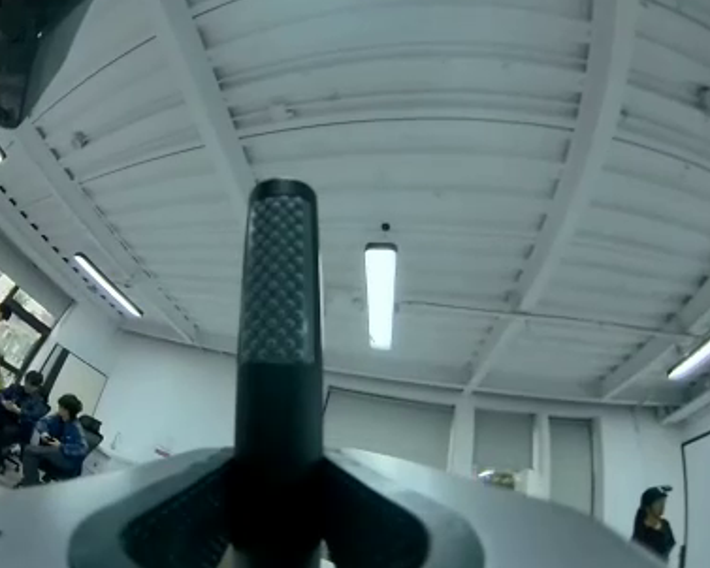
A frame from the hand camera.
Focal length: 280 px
How far off is the spot at (483, 390) from whoever took this picture (m)? A rough figure will do. Leave out the unit.
3.0
Find the depth of the spot at (113, 414). Use m. A rough figure will do. Leave out the unit.
3.0
If I'm looking through this camera, how far away is the spot at (515, 209) (m)? A rough figure will do. Leave out the unit.
1.7
Camera distance of the spot at (198, 181) (m)? A rough figure will do. Leave out the unit.
1.8
